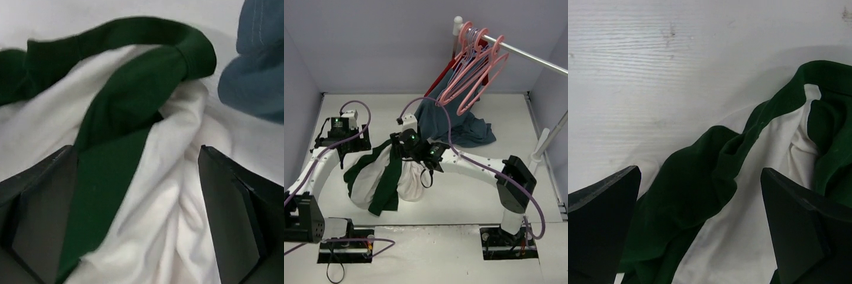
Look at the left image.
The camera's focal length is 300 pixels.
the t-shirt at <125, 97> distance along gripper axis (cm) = 8
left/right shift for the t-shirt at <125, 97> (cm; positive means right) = -1
